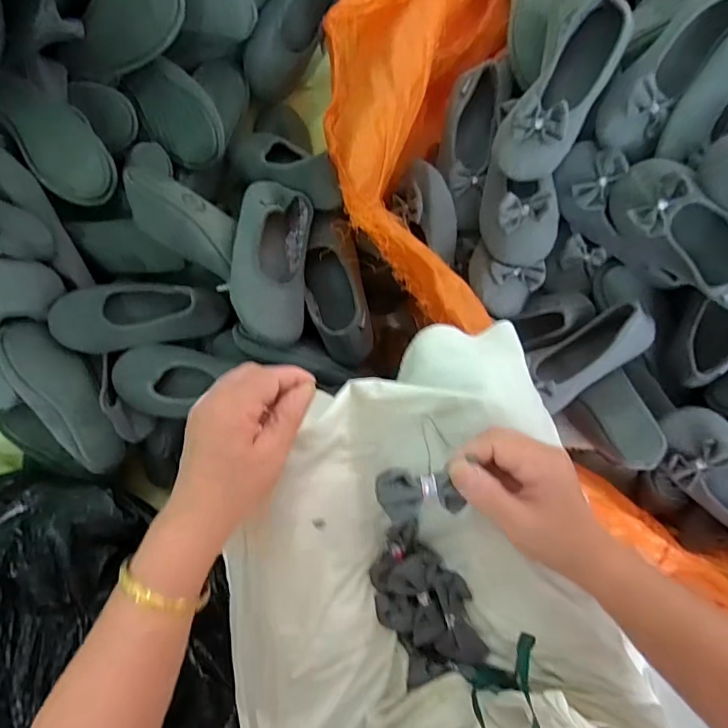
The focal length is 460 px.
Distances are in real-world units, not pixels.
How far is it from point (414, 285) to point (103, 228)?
43.6 centimetres

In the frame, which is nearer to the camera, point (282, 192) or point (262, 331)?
point (262, 331)

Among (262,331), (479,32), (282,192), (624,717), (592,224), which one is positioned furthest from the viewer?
(479,32)

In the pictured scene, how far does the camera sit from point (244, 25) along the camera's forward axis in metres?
0.721

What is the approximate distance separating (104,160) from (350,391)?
0.534 m

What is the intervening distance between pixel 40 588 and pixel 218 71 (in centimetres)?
80.9

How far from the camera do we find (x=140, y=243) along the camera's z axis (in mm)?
647

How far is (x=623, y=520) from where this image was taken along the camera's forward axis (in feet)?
1.855

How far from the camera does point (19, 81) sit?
66.7 cm

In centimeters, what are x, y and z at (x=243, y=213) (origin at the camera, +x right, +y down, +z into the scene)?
(-16.2, -19.9, 63.2)

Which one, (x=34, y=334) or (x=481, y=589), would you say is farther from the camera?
(x=34, y=334)

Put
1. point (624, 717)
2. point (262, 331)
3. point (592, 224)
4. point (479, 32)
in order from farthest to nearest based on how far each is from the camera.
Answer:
point (479, 32)
point (592, 224)
point (262, 331)
point (624, 717)

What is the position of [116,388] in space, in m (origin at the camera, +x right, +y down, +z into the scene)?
(-0.345, 0.036, 0.630)

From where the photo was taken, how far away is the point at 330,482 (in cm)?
38.0

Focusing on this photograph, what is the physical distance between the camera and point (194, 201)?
63.0 centimetres

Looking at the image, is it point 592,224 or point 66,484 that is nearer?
point 66,484

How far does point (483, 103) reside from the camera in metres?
0.747

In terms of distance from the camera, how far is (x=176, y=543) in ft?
0.914

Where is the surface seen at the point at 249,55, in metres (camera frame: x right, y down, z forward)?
(-0.184, -0.486, 0.771)

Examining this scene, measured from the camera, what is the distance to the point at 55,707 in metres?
0.251

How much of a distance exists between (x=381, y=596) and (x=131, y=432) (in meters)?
0.427

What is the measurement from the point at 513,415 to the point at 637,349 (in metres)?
0.377

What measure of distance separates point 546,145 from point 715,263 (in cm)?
25.7
